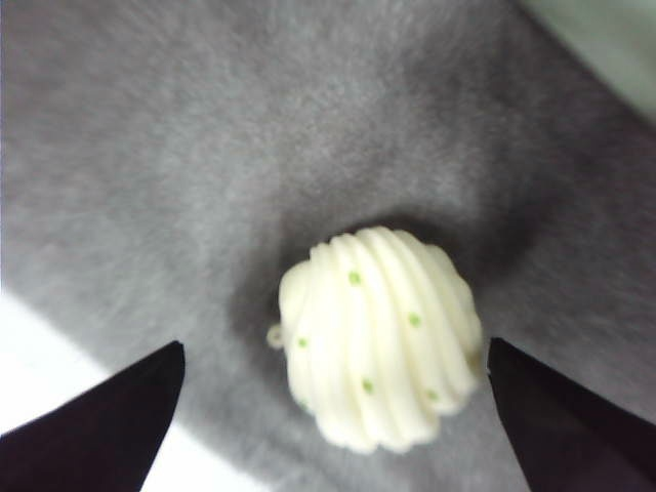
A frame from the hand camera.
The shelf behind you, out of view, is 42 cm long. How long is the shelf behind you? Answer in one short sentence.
The shelf is 42 cm long.
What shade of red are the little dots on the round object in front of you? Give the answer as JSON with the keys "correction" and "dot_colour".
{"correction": "The dots are not red.", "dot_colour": "green"}
For the fingertips to meet the ridged bun at x=379, y=333, what sideways, vertical and forward/back shift is required, in centimetres? Answer in a sentence.
Relative to the gripper's fingertips, the ridged bun at x=379, y=333 is positioned 0.9 centimeters right, 1.5 centimeters up and 1.4 centimeters back.
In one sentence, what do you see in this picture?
A pale, ridged, bun-like object with small green dots sits on a grey surface, with dark gripper fingers at the lower left and lower right.
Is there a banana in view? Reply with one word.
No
